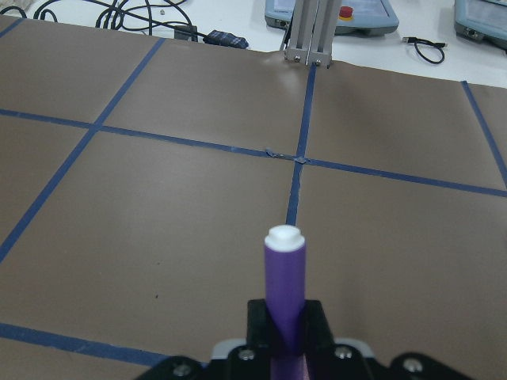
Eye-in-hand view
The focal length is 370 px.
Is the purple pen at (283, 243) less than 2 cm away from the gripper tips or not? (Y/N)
N

